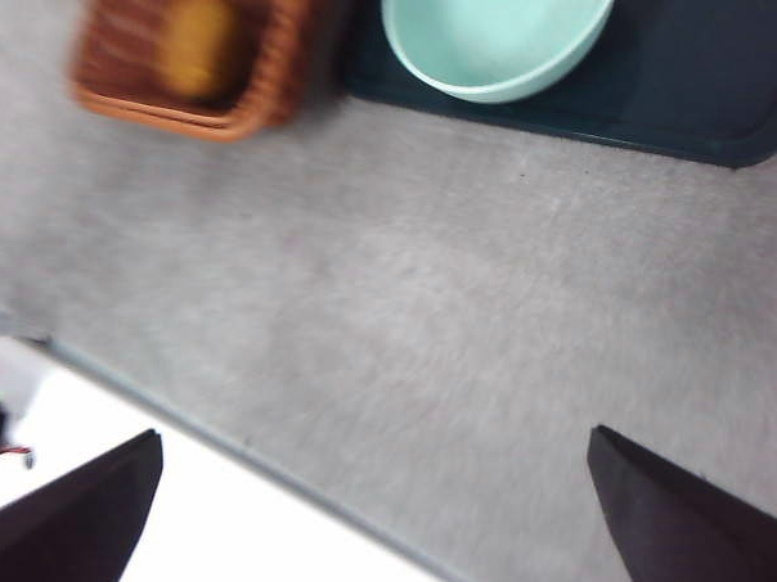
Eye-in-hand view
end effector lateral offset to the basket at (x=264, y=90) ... left: 6.6 centimetres
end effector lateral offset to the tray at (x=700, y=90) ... right: 16.2 centimetres
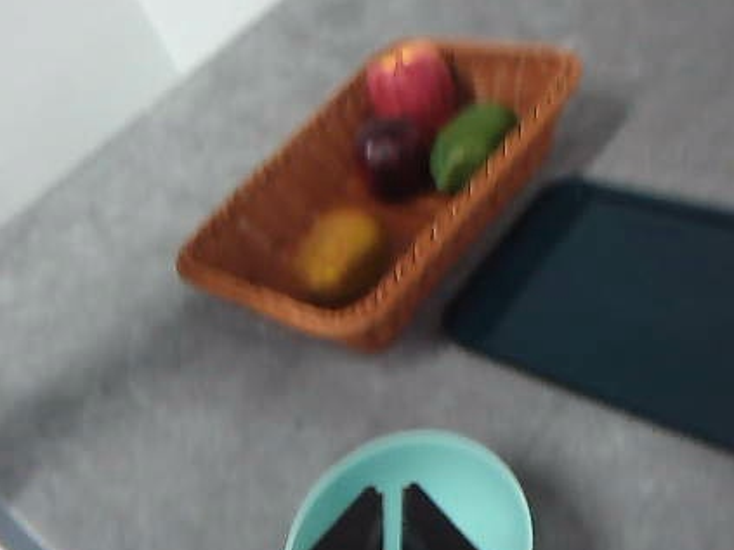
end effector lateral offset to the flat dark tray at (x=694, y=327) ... right: 17.6 centimetres
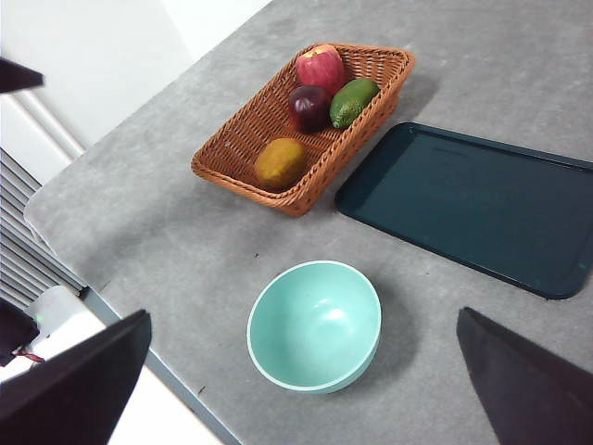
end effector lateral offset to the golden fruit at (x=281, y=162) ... left: 2.8 centimetres
